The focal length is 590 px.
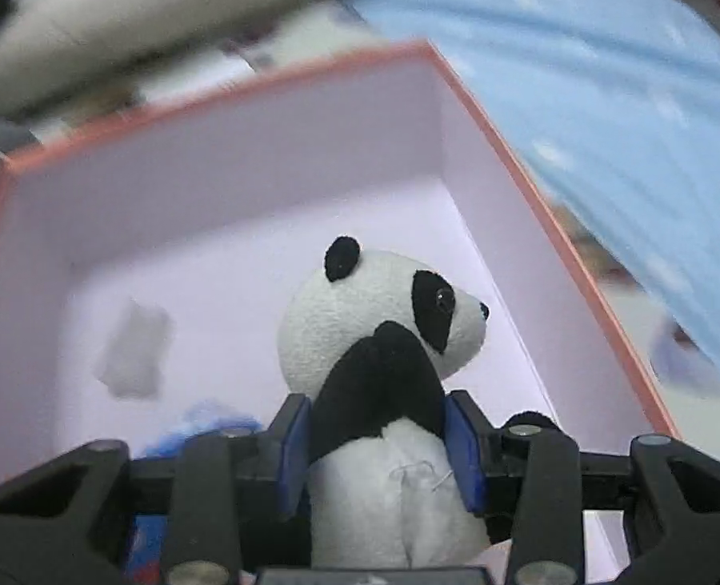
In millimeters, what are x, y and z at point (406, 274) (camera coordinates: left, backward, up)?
(-12, -156, 5)

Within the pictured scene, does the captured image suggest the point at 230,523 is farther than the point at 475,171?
No

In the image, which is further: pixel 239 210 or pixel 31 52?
pixel 31 52

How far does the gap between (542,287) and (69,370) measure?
312mm

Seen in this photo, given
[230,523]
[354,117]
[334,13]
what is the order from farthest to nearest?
[334,13]
[354,117]
[230,523]

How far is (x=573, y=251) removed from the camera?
0.752 ft

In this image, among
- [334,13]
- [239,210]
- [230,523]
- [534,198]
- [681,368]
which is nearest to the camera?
[230,523]

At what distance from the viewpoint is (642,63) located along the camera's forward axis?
1.637 ft

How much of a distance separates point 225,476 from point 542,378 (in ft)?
0.87

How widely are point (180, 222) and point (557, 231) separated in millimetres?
282

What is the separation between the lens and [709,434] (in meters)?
0.28

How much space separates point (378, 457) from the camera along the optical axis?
11.9 centimetres

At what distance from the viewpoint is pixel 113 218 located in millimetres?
402

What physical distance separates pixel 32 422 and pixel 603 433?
1.032ft

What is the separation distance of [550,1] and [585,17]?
52 millimetres

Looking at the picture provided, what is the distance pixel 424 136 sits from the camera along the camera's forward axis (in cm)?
40.8

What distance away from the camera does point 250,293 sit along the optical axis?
1.304 feet

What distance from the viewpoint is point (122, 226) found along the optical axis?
409 mm

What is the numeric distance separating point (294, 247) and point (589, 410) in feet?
0.79

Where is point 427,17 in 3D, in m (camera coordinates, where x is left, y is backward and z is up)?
(-0.073, -0.600, 0.301)

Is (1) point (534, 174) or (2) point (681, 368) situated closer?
(2) point (681, 368)

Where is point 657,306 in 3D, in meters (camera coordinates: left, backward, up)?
(-0.187, -0.343, -0.010)

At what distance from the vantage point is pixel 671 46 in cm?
51.8
